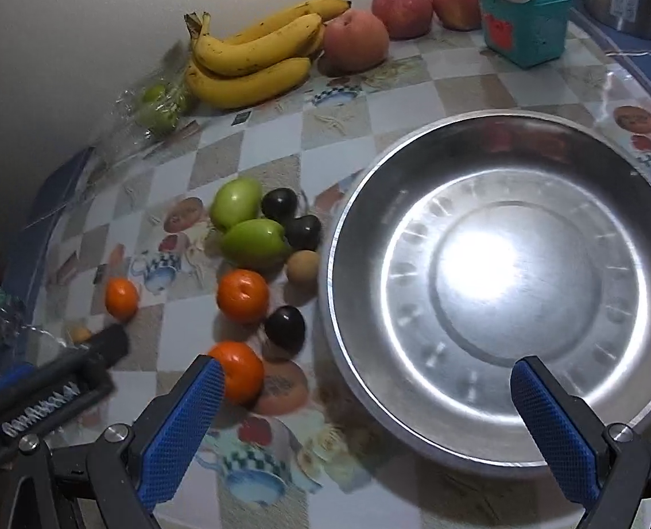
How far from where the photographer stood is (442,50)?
32.3 centimetres

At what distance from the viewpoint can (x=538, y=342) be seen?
17.5 cm

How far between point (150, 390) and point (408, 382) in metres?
0.21

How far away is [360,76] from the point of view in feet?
1.12

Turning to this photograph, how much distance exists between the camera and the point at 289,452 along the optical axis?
199mm

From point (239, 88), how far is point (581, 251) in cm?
38.0

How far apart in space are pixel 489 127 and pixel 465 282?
0.385ft

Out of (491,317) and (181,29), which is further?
(181,29)

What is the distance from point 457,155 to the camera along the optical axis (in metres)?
0.24

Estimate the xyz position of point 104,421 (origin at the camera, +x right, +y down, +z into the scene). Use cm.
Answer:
(-21.3, 14.6, 26.1)

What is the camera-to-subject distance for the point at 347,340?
0.620 ft

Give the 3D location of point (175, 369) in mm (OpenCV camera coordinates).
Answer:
(-122, 84, 257)

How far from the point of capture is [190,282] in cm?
29.1

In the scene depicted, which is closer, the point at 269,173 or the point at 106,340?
the point at 106,340

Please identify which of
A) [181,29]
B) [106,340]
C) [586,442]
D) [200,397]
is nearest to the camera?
[586,442]

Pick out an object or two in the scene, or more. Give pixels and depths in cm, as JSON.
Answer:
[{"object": "wide steel bowl", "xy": [505, 428], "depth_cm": 15.9}]

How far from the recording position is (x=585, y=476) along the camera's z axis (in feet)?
0.17

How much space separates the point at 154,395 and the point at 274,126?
0.28 meters
